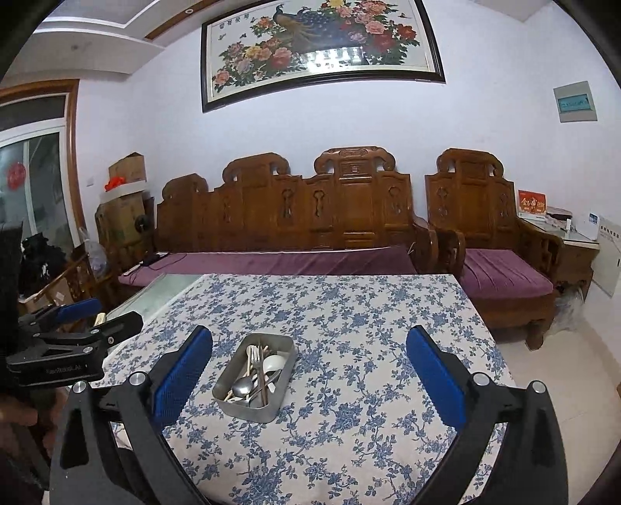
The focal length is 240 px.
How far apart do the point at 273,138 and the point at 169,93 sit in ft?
4.064

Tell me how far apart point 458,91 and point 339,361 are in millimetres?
1755

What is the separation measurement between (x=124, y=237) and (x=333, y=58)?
7.068 feet

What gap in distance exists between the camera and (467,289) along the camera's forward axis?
0.873 metres

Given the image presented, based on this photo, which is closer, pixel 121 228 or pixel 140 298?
pixel 140 298

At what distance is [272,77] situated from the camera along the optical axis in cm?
132.4

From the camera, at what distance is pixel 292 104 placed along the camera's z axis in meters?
1.389

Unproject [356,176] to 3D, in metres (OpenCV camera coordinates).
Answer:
(0.302, -0.547, 1.442)

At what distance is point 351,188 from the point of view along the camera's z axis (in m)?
1.462

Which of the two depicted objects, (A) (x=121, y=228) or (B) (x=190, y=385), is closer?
(B) (x=190, y=385)

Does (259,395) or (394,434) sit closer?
(394,434)

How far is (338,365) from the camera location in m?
0.495

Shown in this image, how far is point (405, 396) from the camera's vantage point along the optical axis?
0.387 m

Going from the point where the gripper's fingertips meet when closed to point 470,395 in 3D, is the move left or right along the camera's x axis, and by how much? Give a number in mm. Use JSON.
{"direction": "right", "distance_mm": 56}

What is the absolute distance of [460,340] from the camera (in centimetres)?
49.2

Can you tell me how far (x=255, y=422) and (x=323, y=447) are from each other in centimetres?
13.7

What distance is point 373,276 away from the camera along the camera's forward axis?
0.879 m

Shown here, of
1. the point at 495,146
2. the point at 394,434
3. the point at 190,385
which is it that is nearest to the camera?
the point at 190,385

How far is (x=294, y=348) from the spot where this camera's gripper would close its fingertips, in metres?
0.405

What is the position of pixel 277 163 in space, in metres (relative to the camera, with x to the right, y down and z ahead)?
(-0.216, -0.679, 1.540)

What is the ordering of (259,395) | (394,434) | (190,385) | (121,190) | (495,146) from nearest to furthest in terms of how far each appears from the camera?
(190,385), (394,434), (259,395), (495,146), (121,190)

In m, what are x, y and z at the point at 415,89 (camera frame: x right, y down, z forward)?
(0.697, -1.133, 1.157)

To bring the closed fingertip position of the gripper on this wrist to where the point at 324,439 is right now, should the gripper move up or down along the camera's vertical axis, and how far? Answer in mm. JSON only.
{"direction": "down", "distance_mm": 266}

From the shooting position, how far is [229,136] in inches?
61.80

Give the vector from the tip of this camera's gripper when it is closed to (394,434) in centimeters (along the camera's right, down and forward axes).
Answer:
(14.5, 25.9, 18.5)

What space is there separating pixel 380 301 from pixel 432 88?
146.4 cm

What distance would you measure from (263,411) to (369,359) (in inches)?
10.39
